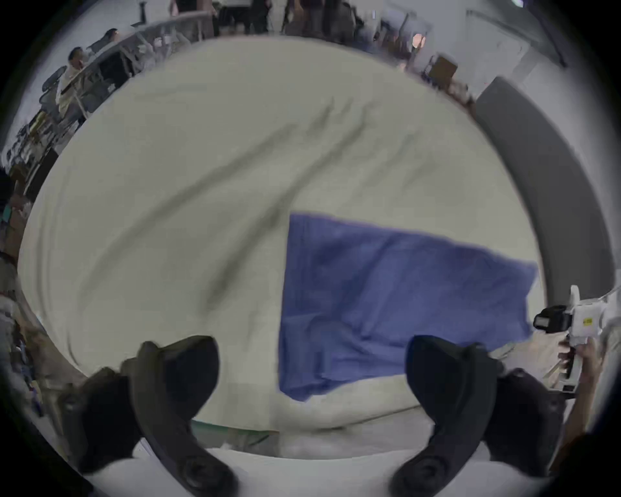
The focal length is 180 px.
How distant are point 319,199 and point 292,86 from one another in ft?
1.044

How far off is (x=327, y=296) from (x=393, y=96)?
642 mm

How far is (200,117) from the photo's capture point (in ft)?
0.730

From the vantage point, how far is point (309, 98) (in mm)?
293

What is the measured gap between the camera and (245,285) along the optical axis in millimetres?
167

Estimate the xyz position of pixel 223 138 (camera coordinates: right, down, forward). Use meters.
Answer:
(-0.124, -0.158, 0.215)

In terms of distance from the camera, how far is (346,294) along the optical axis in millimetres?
190

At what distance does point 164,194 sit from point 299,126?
0.221 m

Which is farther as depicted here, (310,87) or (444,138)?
(444,138)

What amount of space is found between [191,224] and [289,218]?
10.8 cm

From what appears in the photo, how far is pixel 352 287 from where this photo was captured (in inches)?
7.60

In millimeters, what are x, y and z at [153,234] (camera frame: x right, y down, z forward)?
(-175, -16, 156)

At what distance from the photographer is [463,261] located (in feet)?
0.809

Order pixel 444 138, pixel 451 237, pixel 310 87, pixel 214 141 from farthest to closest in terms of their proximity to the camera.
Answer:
pixel 444 138, pixel 310 87, pixel 451 237, pixel 214 141

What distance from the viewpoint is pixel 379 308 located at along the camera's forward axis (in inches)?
7.62

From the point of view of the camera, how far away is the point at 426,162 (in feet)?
1.028

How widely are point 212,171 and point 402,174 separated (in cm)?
29.1

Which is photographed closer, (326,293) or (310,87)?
(326,293)

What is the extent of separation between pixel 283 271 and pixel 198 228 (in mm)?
102

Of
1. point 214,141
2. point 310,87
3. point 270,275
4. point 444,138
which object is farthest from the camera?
point 444,138

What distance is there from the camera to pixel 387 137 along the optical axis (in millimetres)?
304

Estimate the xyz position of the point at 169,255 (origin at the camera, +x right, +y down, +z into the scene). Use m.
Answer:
(-0.147, 0.006, 0.155)
